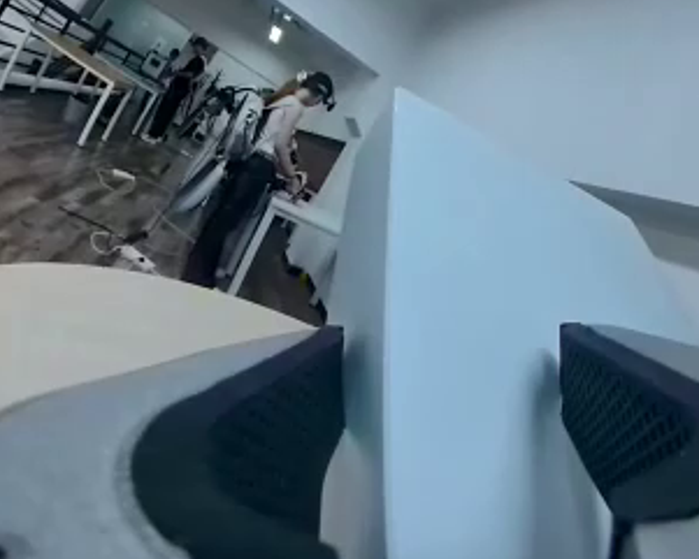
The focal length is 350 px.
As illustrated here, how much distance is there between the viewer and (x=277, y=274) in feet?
10.804

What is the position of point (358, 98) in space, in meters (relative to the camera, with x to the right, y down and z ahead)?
(0.026, -1.769, 3.215)

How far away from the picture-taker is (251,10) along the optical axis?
398.9 cm

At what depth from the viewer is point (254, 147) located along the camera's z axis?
6.792ft

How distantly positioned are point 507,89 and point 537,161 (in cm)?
60.6

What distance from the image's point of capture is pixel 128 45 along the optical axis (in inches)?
166.98

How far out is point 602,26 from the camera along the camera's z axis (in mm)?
1015

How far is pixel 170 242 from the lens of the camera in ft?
9.062

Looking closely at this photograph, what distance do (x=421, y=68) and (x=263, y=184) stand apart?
1723mm

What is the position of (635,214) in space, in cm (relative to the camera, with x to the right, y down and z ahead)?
(96.9, -15.8, 95.2)

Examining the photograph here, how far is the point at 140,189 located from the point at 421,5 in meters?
3.328

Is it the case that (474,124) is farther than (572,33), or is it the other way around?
(474,124)

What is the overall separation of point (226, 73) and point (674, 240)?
533.2 centimetres

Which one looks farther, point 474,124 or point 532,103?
point 474,124

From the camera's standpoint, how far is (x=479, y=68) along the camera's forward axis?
5.988 feet

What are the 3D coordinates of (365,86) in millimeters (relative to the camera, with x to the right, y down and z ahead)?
(89, -1882, 3163)

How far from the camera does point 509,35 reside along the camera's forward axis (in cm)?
162.8

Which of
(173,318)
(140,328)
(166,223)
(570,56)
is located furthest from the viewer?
(166,223)

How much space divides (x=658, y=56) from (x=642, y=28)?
0.211 meters

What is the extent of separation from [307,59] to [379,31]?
6.430ft

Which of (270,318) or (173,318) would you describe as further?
(270,318)

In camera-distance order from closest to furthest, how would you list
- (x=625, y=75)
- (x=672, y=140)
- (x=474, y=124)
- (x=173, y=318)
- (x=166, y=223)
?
(x=173, y=318)
(x=672, y=140)
(x=625, y=75)
(x=474, y=124)
(x=166, y=223)

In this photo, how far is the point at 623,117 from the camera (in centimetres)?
89.6
